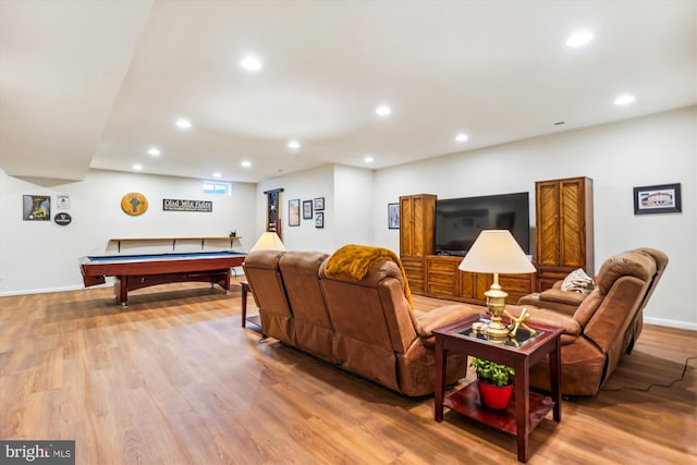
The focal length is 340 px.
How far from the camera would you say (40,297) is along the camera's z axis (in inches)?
241

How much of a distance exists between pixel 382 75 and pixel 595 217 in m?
3.64

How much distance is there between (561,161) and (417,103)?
2.63 m

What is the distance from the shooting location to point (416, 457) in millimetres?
1762

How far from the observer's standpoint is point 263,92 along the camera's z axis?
136 inches

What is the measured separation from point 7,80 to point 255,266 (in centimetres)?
237

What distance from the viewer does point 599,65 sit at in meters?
2.95

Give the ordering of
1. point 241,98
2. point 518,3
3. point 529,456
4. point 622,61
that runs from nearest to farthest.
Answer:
point 529,456 → point 518,3 → point 622,61 → point 241,98

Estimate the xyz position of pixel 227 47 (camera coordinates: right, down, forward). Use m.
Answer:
(-0.94, -1.43, 2.59)

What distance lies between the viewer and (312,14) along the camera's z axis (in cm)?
221

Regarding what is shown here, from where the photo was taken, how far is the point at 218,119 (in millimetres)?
4270

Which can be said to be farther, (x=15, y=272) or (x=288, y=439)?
(x=15, y=272)

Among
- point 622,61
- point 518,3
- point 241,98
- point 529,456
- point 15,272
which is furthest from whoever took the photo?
point 15,272

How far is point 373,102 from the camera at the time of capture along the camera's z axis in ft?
12.3

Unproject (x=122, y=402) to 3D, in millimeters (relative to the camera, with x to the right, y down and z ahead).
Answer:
(-1593, 1197, 2365)

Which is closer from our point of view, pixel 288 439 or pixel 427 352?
pixel 288 439

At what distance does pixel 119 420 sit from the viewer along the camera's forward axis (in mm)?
2129

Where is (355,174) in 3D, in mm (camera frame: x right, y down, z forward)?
(156, -1272, 7398)

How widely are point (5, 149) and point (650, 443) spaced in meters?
7.38

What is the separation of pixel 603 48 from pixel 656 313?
11.3 feet

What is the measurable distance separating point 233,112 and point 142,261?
2924mm

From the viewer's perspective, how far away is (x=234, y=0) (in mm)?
2066

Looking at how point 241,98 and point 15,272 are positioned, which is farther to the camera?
point 15,272
